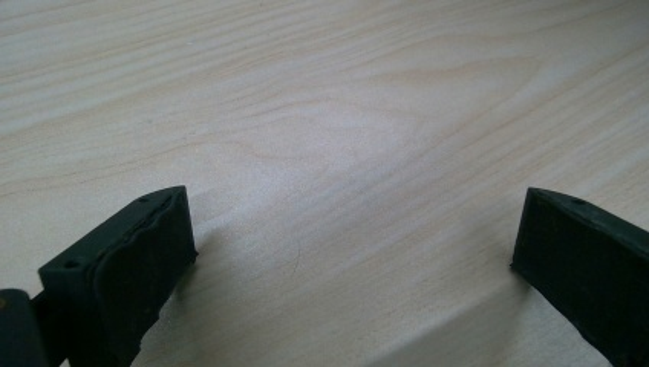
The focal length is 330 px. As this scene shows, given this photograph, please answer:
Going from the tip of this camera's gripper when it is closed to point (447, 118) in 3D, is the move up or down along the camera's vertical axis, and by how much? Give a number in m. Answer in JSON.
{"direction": "up", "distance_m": 0.032}

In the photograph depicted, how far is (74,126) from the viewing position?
11.9cm

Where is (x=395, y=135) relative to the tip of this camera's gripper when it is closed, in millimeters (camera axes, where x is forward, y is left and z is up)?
(6, -16, 25)

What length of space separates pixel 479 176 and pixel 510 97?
0.04 meters

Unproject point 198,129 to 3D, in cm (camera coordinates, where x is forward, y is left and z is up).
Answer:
(11.9, 4.6, 2.0)

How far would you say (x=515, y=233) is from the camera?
0.349ft

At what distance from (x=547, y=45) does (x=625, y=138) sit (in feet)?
0.16

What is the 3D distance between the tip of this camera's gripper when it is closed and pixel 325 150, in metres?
0.02

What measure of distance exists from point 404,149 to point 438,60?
1.80 inches

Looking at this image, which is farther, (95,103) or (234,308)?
(95,103)

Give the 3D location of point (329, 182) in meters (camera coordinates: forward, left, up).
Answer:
(0.111, -0.002, 0.000)

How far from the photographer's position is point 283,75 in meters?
0.13

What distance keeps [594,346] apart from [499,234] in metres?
0.04

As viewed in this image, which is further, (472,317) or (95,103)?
(95,103)

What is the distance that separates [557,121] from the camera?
12.4 cm

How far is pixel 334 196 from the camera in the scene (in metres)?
0.11

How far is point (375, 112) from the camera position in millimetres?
124

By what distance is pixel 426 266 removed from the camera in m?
0.10

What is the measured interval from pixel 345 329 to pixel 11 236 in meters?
0.11

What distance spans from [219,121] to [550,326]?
124mm

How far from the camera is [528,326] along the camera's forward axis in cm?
9.5

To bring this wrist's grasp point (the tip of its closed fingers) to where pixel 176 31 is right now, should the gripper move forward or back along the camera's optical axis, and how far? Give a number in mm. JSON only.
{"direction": "forward", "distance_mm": 26}

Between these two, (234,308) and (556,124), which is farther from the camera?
(556,124)

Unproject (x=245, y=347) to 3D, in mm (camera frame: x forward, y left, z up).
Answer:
(91, 22, -45)

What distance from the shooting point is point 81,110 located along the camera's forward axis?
0.12 metres
